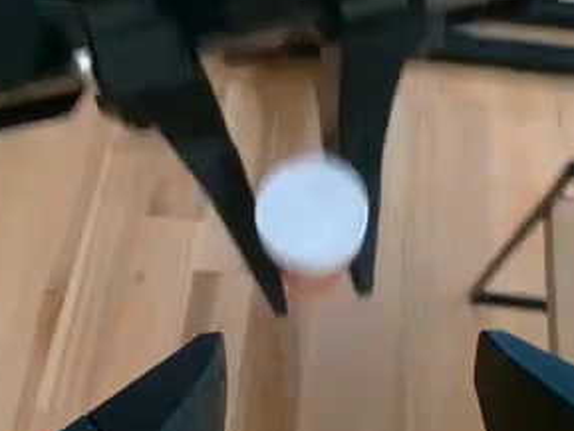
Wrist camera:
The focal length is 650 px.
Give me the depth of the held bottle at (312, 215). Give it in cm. The camera is 16.0 centimeters from the held bottle at (312, 215).
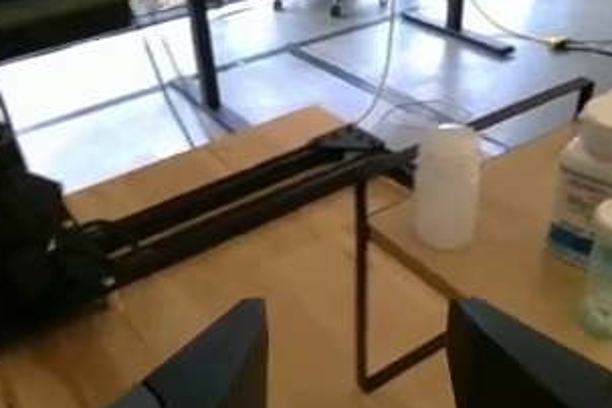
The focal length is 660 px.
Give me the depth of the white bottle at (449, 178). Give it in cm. The camera is 33.7 centimeters from the white bottle at (449, 178).
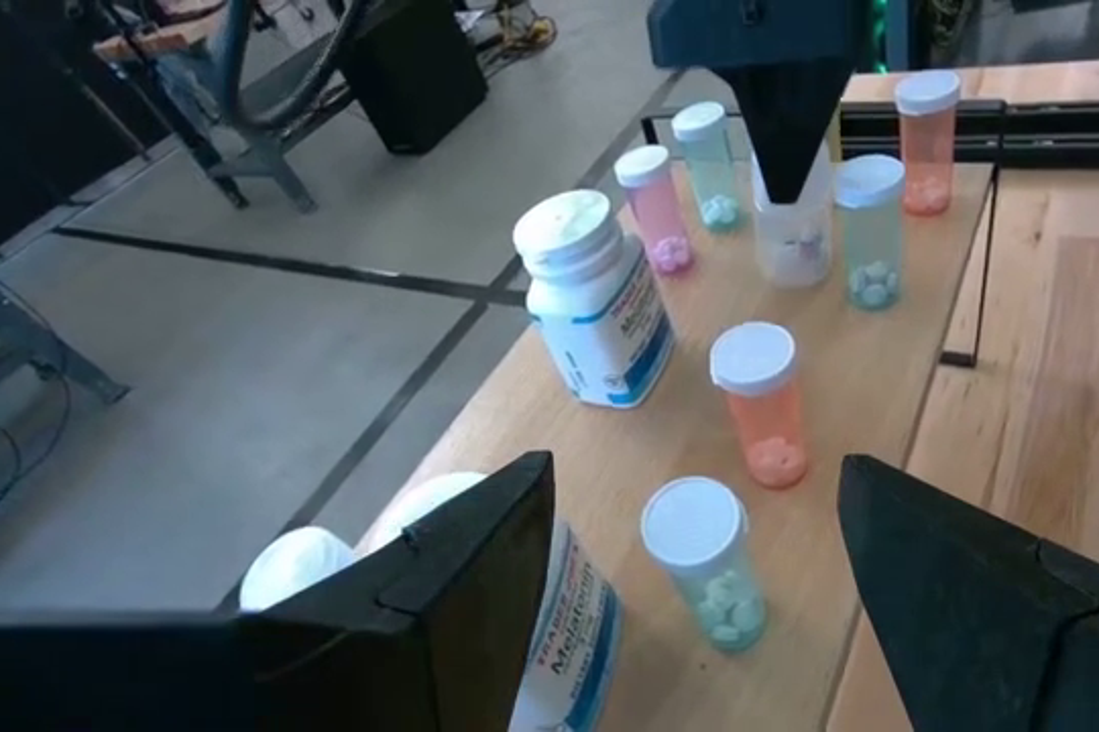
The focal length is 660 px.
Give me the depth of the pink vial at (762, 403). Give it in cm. The camera is 20.6 centimeters from the pink vial at (762, 403).
